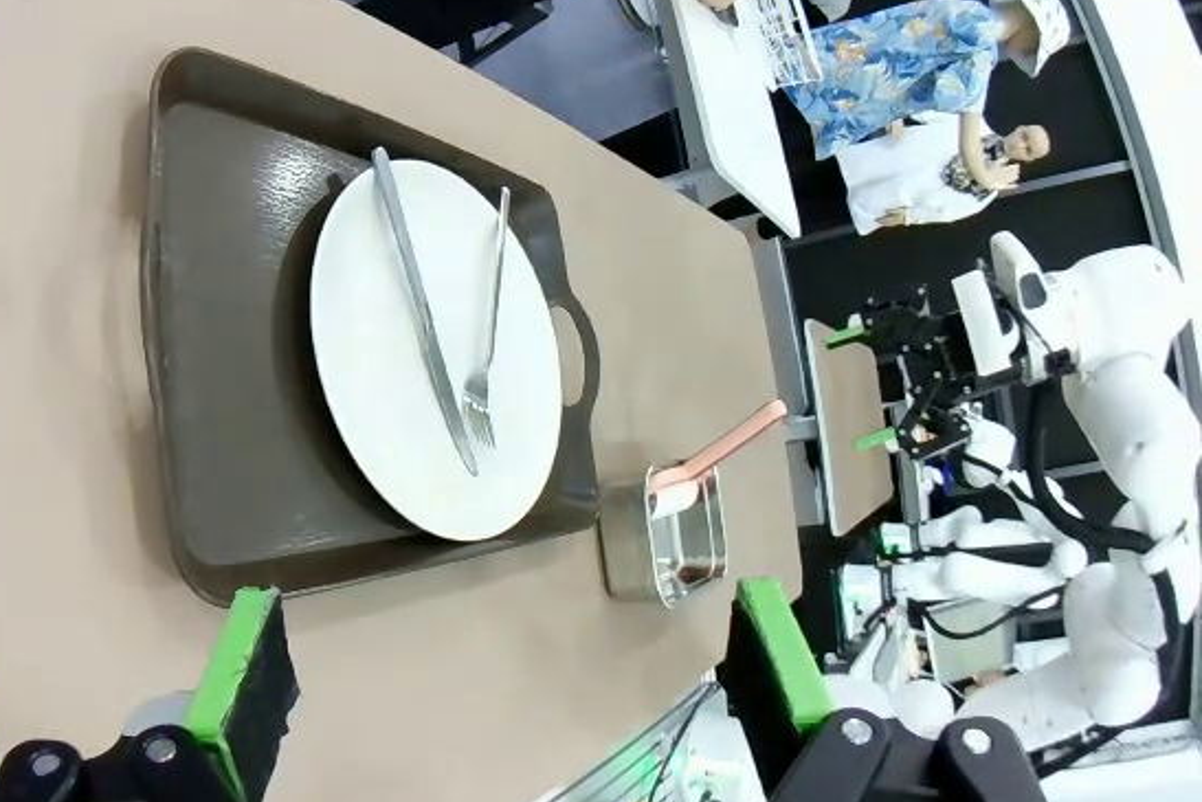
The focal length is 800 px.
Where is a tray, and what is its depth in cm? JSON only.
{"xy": [271, 504], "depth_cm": 40.8}
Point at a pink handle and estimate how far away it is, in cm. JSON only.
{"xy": [774, 409], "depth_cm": 67.8}
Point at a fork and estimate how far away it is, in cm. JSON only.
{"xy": [477, 387], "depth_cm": 55.5}
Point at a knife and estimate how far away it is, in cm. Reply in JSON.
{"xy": [423, 317], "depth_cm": 50.6}
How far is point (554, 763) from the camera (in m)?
0.572
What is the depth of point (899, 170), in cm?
232.2
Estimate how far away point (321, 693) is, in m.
0.409
